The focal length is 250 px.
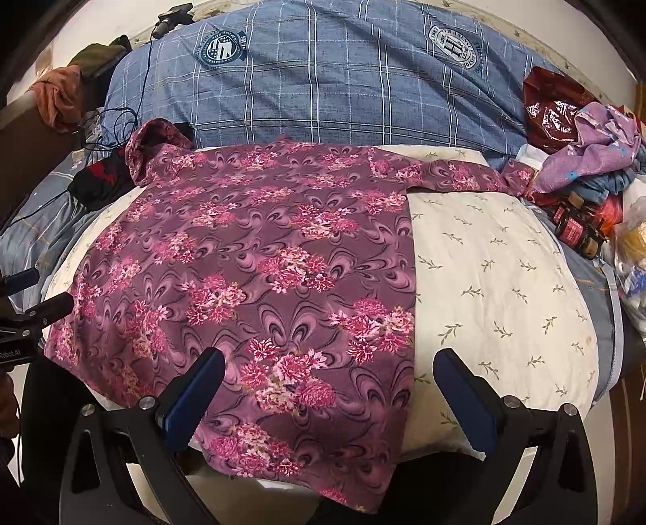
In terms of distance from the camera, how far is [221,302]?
0.210 metres

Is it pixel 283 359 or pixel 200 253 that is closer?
pixel 283 359

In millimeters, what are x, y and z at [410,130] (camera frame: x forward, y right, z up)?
(443, 179, 310)

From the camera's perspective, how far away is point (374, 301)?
20.7 centimetres

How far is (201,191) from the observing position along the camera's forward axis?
337mm

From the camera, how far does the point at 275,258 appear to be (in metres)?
0.236

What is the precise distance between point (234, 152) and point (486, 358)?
0.500 m

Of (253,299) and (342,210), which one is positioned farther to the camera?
(342,210)

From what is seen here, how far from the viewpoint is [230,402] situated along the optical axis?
168 millimetres

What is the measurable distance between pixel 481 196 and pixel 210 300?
1.336 feet

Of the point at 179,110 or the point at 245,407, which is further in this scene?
the point at 179,110

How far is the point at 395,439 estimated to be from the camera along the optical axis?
147mm

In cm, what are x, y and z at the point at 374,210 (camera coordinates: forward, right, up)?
(28.1, 5.7, 7.7)

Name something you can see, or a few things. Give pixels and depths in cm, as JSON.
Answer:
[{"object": "cream pillow", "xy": [501, 291], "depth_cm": 21.3}]

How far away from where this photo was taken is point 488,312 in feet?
0.653

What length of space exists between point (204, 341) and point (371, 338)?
0.141m

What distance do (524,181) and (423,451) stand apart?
0.526 metres

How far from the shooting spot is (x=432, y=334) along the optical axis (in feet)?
0.617
